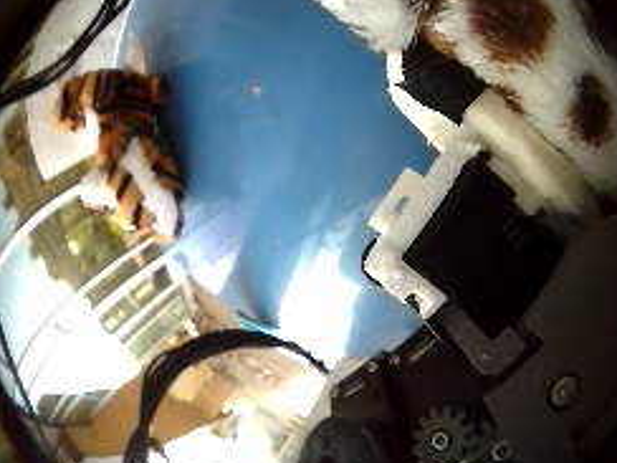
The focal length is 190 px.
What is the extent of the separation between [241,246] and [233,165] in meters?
0.069

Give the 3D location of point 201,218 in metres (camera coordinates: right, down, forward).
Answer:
(-0.103, -0.012, 0.171)

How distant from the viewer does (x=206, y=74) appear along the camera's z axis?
85mm

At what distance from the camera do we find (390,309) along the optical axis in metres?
0.106

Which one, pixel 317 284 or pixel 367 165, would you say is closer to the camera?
pixel 367 165

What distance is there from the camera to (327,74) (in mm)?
60

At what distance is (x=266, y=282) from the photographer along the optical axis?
16.4cm

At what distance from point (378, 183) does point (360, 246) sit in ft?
0.113

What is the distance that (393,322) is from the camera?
11.1 cm

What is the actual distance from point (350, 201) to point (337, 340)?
5.27 inches

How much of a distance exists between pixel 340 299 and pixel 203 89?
6.38 inches

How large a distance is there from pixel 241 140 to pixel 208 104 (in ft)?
0.117

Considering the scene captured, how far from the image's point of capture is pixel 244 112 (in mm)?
88

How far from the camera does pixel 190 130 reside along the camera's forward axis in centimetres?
11.6

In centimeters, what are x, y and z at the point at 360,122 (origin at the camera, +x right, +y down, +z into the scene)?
(1.9, -4.1, 6.5)

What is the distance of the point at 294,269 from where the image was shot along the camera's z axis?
0.438 ft

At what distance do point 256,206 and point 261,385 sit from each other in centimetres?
625.4

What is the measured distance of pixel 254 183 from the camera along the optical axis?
0.362 ft

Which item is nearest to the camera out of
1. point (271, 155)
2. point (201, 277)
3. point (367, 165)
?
point (367, 165)

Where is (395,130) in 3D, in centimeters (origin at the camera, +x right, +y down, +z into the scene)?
(3.1, -3.6, 6.0)

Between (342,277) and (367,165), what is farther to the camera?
(342,277)

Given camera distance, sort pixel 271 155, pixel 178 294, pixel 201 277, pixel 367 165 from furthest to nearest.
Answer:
pixel 178 294 → pixel 201 277 → pixel 271 155 → pixel 367 165

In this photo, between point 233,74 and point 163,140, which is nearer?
point 233,74
